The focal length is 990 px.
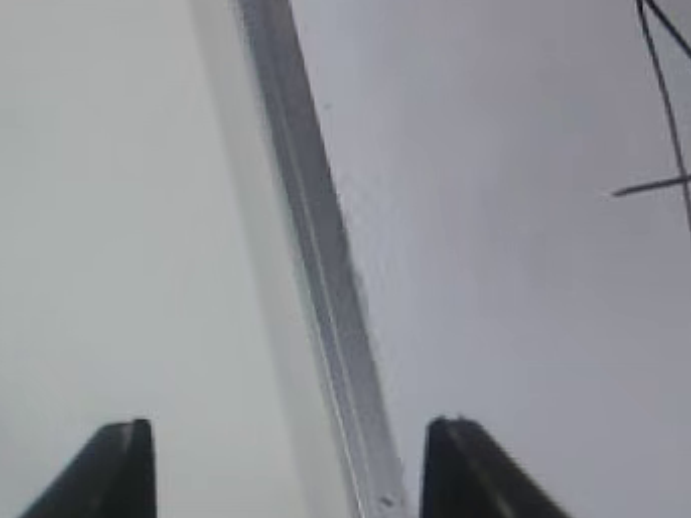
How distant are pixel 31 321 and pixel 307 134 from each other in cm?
12.5

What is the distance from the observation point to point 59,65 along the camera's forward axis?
0.364m

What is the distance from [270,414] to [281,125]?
0.354ft

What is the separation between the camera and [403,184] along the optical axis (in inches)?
14.64

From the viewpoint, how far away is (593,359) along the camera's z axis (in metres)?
0.377

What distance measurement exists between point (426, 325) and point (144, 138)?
0.127m

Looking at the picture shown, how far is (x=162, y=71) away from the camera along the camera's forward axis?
0.367 m

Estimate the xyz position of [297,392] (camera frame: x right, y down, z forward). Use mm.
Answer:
(-18, 50, 372)

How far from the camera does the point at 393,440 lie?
0.372 meters

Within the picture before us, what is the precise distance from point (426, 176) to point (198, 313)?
0.326 feet

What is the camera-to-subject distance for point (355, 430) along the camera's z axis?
1.217 feet

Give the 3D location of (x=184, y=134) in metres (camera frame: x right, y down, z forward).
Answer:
(-0.061, -0.047, 0.368)

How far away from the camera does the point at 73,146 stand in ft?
1.198

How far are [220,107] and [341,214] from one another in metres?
0.061

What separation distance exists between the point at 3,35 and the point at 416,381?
0.202 meters

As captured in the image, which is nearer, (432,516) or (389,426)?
(432,516)

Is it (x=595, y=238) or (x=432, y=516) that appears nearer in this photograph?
(x=432, y=516)

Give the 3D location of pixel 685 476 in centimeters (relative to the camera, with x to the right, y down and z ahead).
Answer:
(12.4, 8.0, 37.9)

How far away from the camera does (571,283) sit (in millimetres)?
377

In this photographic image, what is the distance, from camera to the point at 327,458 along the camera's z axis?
372 mm
